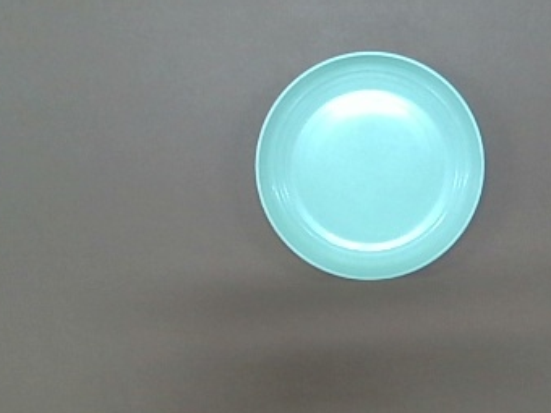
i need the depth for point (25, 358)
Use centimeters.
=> approximately 62.2 centimeters
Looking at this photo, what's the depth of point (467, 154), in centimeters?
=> approximately 53.4 centimeters
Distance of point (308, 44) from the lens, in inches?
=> approximately 22.0 inches
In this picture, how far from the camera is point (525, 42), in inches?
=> approximately 21.1 inches
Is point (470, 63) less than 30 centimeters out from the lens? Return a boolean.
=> false
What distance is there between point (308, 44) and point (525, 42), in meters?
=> approximately 0.192 meters
